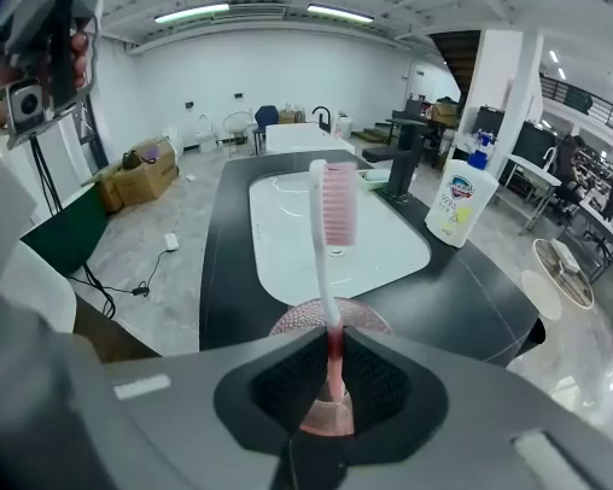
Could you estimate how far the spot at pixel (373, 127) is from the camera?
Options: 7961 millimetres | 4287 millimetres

4287 millimetres

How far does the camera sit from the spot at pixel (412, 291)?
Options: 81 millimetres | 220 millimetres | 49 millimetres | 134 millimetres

220 millimetres

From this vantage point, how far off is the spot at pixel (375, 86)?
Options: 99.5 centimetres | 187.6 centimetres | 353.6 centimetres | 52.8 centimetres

353.6 centimetres

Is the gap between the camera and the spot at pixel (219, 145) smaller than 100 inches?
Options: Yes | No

No

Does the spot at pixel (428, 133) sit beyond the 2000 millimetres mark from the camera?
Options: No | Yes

Yes

